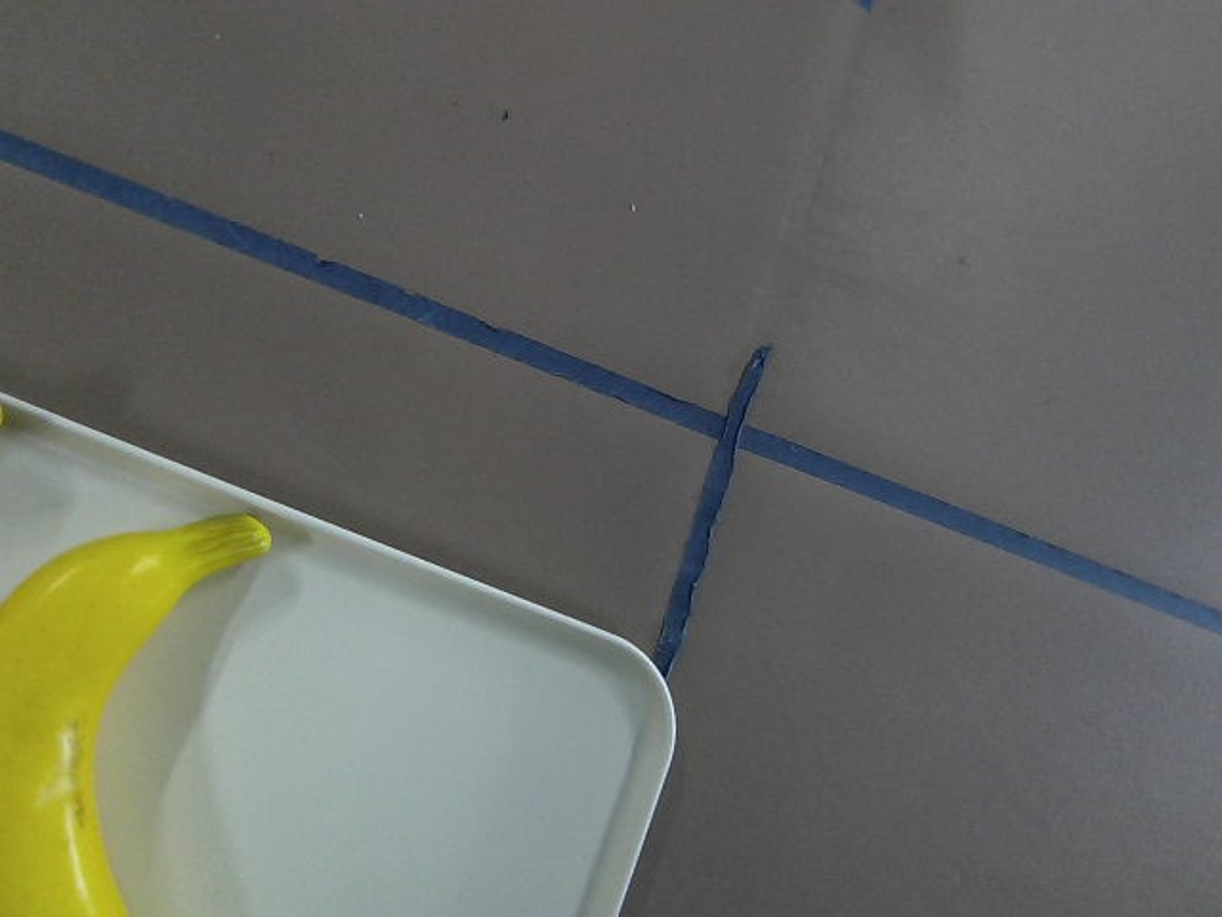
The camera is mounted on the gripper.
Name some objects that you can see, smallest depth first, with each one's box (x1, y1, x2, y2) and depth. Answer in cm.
- yellow banana: [0, 516, 271, 917], 26.0 cm
- white tray: [0, 395, 674, 917], 29.9 cm
- blue tape: [0, 130, 722, 437], 30.7 cm
- blue tape: [653, 346, 771, 676], 34.9 cm

